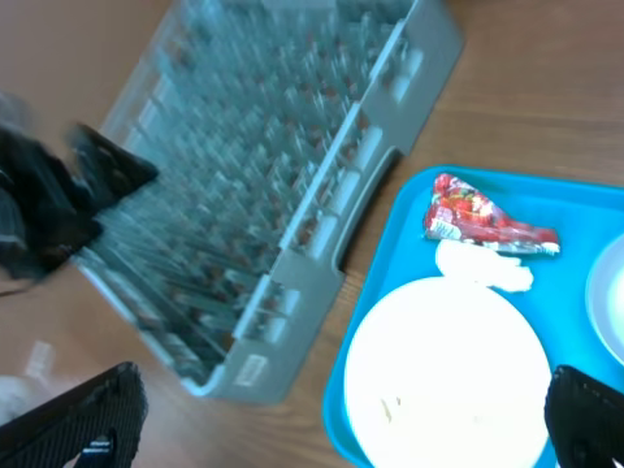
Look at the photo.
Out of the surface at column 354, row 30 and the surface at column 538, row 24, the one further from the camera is the surface at column 354, row 30.
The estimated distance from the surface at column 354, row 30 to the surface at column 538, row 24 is 22.3 cm.
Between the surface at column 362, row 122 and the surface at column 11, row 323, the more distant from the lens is the surface at column 11, row 323.
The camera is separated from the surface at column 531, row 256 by 36.7 cm.
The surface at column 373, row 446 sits 38.6 cm from the camera.
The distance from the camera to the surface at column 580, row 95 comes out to 38.9 cm.
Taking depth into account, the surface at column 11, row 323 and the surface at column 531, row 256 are 104.0 cm apart.
